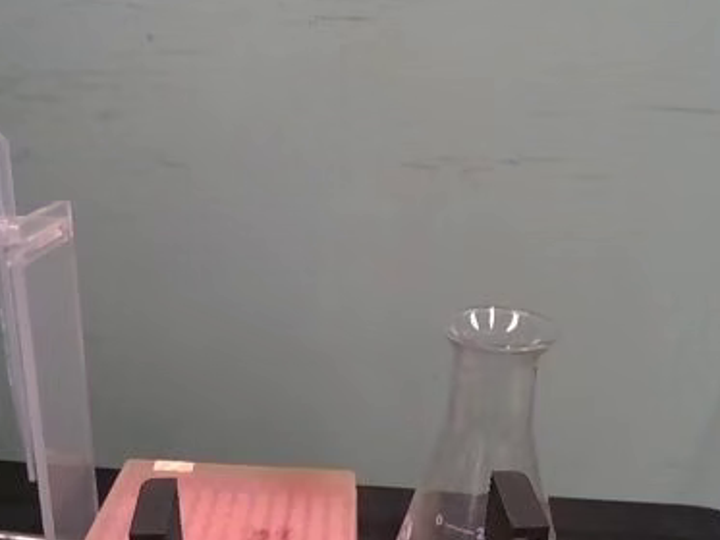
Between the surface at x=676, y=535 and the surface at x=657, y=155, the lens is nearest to the surface at x=676, y=535.
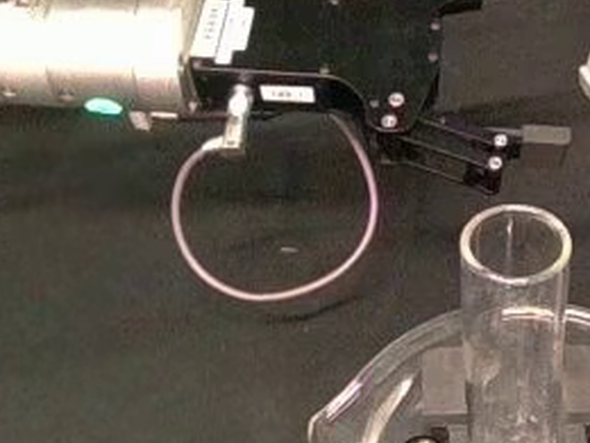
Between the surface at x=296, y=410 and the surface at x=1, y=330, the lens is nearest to the surface at x=296, y=410.
